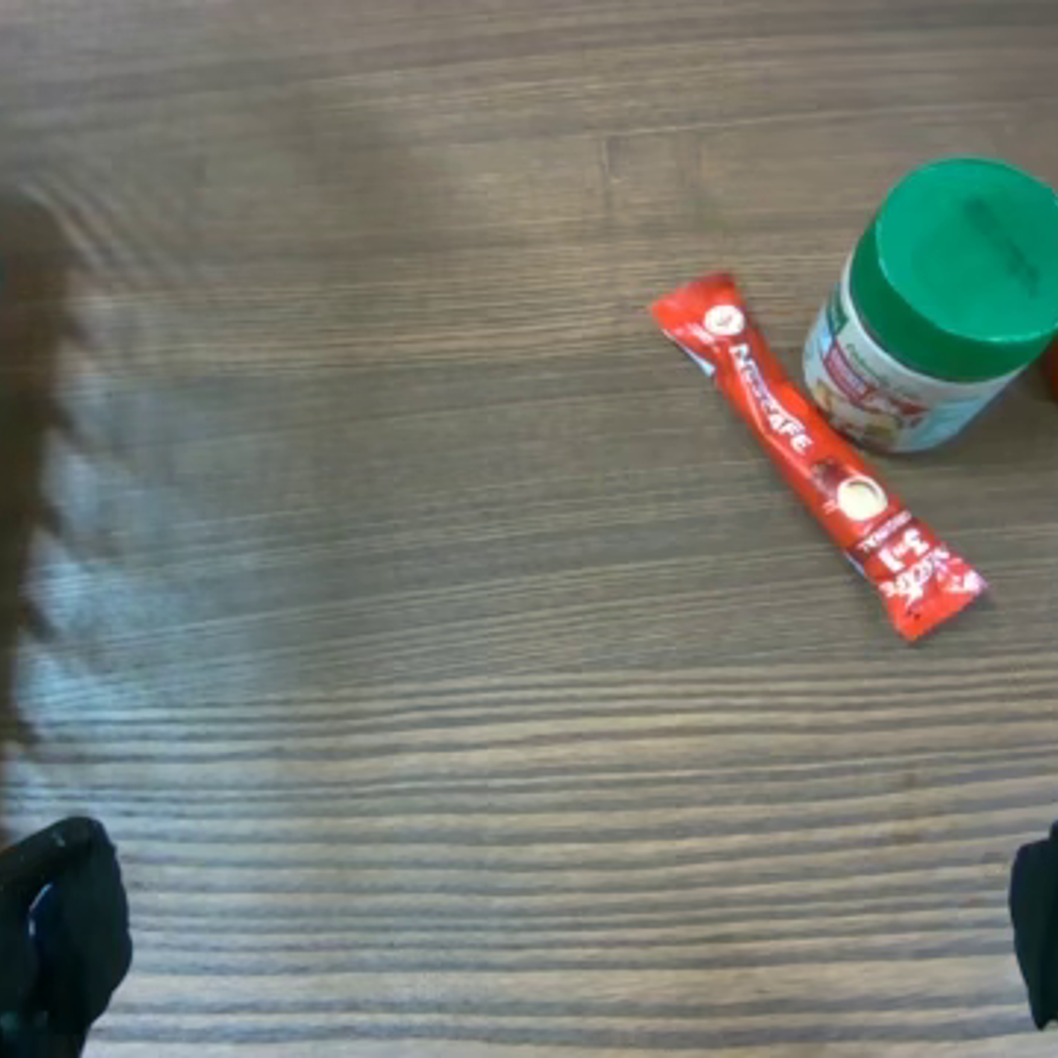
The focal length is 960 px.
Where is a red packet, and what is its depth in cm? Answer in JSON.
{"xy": [924, 577], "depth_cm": 32.4}
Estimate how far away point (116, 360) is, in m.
0.35
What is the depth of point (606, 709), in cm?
32.0
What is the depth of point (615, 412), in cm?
35.4
